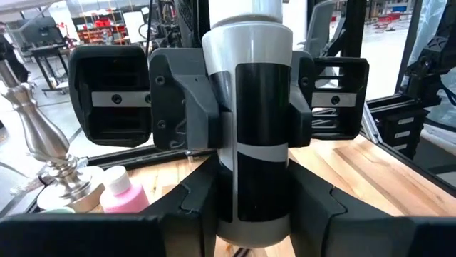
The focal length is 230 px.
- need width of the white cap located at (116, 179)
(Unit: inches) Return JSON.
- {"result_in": 1.1}
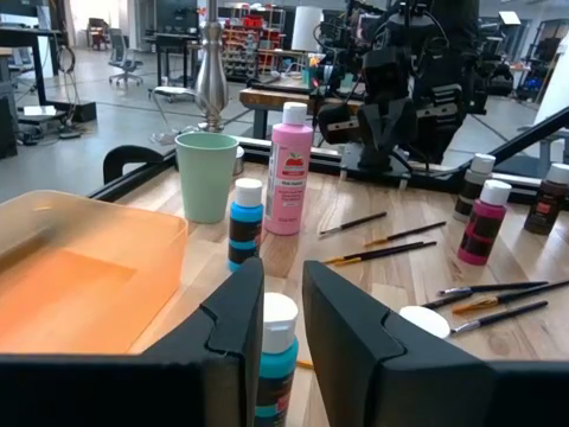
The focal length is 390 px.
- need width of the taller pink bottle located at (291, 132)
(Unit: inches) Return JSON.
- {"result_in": 1.8}
